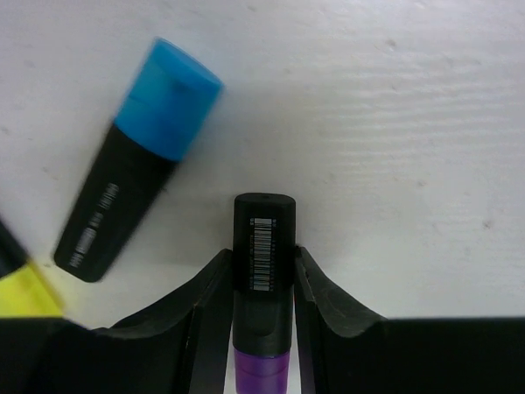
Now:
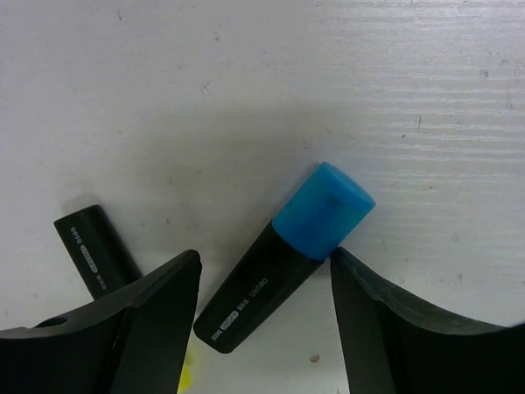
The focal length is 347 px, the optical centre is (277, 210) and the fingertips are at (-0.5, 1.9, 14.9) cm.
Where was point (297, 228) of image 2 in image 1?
[142, 122]
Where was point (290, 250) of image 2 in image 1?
[136, 148]
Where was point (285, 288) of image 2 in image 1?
[140, 195]
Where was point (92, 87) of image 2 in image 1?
out of view
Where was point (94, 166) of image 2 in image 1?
out of view
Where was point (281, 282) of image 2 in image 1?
[134, 188]
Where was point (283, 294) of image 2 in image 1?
[139, 203]
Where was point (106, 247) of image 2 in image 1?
out of view
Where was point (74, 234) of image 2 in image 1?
out of view
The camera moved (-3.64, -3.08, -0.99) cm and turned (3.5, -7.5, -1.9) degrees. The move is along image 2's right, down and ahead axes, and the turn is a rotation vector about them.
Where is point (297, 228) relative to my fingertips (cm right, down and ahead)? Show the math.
Same point in image 1: (142, 122)
Lens distortion: small
Without the rotation = (142, 122) rotated by (-3.5, 7.5, 1.9) degrees = (196, 144)
Shift in x = 196 − 297 = -101 px
Pixels from centre = 196 − 277 = -81 px
Depth = (focal length × move right − pixels from centre × move ahead) / shift = (347 × (-3.64) − (-81) × (-0.99)) / (-101) = (-1263.08 − 80.19) / (-101) = -1343.27 / (-101) = 13.3 cm
Right of the camera = (x − centre x) × depth / focal length = (297 − 277) × 13.3 / 347 = 0.8 cm
Down from the camera = (y − centre y) × depth / focal length = (228 − 210) × 13.3 / 347 = 0.7 cm
From the fingertips = (right, down, depth) − fingertips = (0.8, 0.7, 13.3) − (-0.5, 1.9, 14.9) = (1.3, -1.2, -1.6) cm
Would the fingertips close on that exact spot? no
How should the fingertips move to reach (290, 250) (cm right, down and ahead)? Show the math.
Same point in image 1: (136, 148)
Lens distortion: small
Without the rotation = (136, 148) rotated by (-3.5, 7.5, 1.9) degrees = (189, 168)
Shift in x = 189 − 290 = -101 px
Pixels from centre = 189 − 277 = -88 px
Depth = (focal length × move right − pixels from centre × move ahead) / shift = (347 × (-3.64) − (-88) × (-0.99)) / (-101) = (-1263.08 − 87.12) / (-101) = -1350.2 / (-101) = 13.4 cm
Right of the camera = (x − centre x) × depth / focal length = (290 − 277) × 13.4 / 347 = 0.5 cm
Down from the camera = (y − centre y) × depth / focal length = (250 − 210) × 13.4 / 347 = 1.5 cm
From the fingertips = (right, down, depth) − fingertips = (0.5, 1.5, 13.4) − (-0.5, 1.9, 14.9) = (1.0, -0.4, -1.5) cm
Would the fingertips close on that exact spot? maybe
